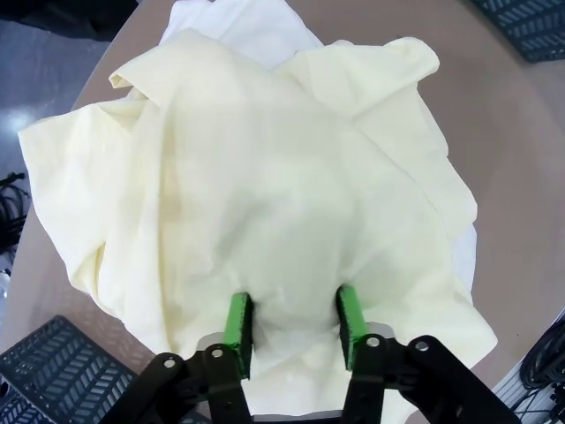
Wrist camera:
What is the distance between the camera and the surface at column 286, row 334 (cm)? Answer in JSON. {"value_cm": 13.5}
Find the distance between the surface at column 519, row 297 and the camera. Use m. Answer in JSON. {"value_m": 0.283}
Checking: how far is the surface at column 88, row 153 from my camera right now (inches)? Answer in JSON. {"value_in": 5.0}
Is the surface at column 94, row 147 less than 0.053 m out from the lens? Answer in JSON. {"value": false}
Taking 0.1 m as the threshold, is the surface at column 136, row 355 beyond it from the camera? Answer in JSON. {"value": true}
